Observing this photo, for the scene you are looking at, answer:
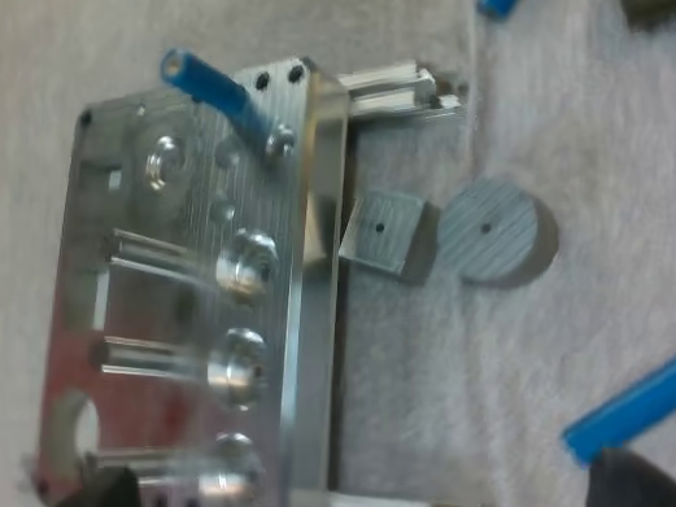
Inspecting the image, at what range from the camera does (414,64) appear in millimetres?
418

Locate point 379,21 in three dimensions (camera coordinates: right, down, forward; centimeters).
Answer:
(2.4, -13.5, 46.6)

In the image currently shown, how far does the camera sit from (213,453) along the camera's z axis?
39.3 centimetres

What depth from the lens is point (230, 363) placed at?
0.40 m

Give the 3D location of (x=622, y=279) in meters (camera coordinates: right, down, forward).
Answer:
(0.127, 0.012, 0.358)

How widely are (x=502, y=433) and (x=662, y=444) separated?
0.07 metres

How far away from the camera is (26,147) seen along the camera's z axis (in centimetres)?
63.1

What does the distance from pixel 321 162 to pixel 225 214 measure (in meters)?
0.06

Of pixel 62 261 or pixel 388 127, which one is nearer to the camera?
pixel 388 127

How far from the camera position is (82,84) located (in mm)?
607

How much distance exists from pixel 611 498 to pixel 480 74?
14.00 inches

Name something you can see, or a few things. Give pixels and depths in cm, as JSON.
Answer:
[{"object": "fixture", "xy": [196, 314], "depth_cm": 41.7}, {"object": "loose blue cylinder", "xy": [649, 406], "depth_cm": 32.7}]

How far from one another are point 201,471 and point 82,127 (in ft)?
0.78

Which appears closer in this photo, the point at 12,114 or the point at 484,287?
the point at 484,287

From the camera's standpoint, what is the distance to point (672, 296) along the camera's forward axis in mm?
344

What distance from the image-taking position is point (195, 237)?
42.8 cm

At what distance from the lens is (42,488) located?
1.501 feet

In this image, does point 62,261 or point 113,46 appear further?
point 113,46
